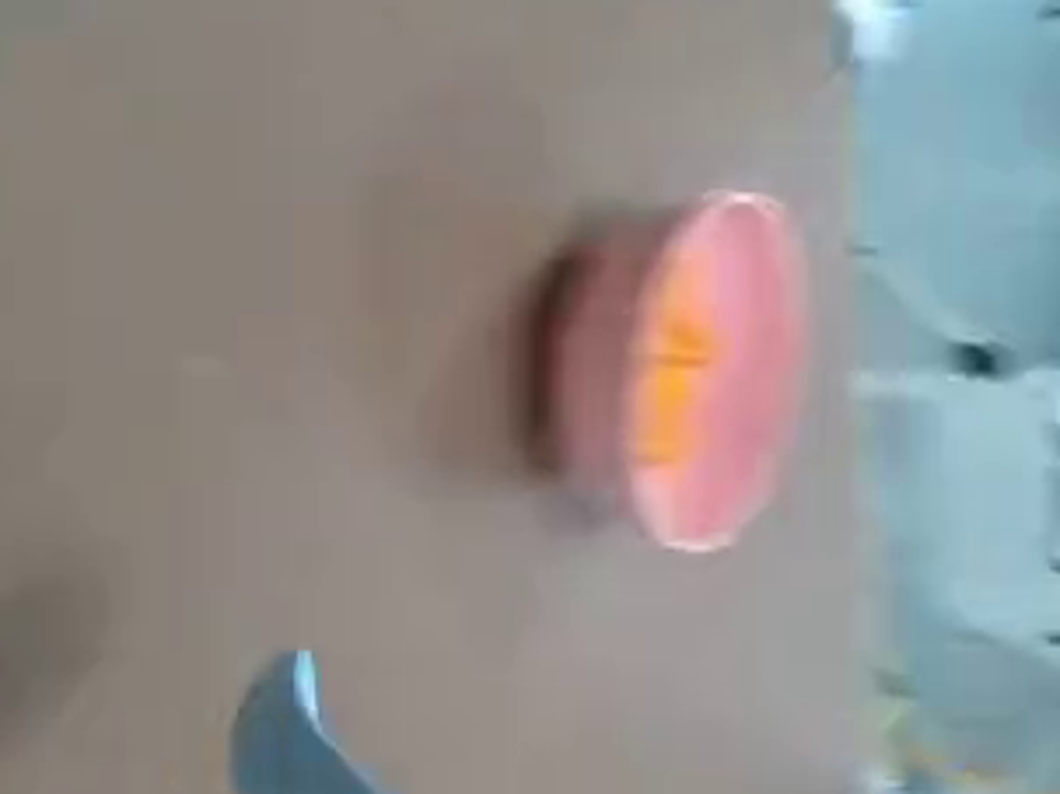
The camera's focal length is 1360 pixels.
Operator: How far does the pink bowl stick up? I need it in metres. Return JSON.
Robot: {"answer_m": 0.06}
